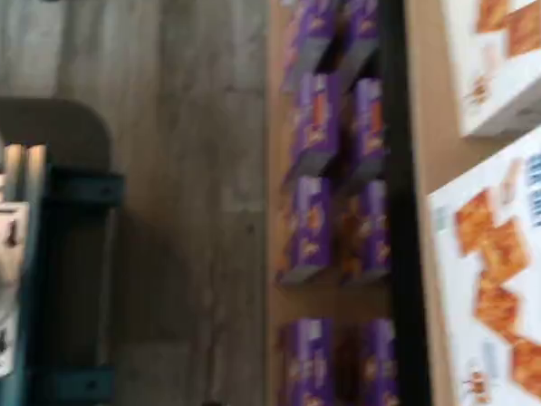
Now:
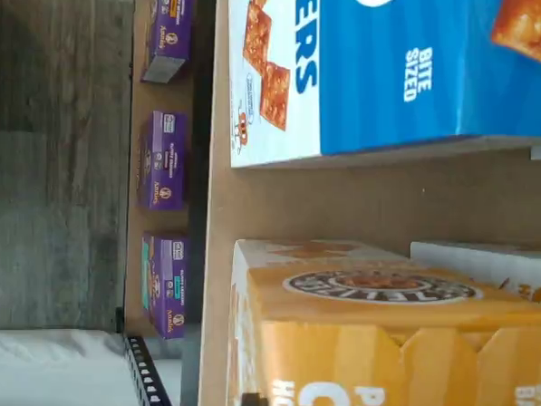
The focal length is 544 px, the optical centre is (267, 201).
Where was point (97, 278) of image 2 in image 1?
out of view
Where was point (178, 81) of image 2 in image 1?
[308, 281]
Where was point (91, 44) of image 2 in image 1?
[226, 254]
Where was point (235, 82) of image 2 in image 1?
[460, 338]
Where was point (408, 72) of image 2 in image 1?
out of view
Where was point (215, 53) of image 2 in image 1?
[428, 307]
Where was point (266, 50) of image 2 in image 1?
[516, 324]
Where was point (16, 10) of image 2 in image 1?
[162, 231]
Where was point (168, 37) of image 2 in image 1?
[308, 249]
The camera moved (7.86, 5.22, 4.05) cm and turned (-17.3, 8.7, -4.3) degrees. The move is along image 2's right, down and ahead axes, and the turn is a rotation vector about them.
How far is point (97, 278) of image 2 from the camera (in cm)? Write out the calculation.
In image 1: out of view, so can't triangulate
Estimated depth ≈ 99.6 cm
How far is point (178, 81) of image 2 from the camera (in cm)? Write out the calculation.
In image 1: (308, 281)
Lens distortion: small
Without the rotation = (308, 281) rotated by (17.3, -8.7, 4.3) degrees = (225, 115)
Parallax in x = 225 - 178 = 47 px
Pixels from centre = 225 - 267 = -42 px
Depth = (focal length × move right - pixels from centre × move ahead) / parallax = (544 × 7.86 - (-42) × 4.05) / 47 = (4275.84 - (-170.1)) / 47 = 4445.94 / 47 = 94.6 cm
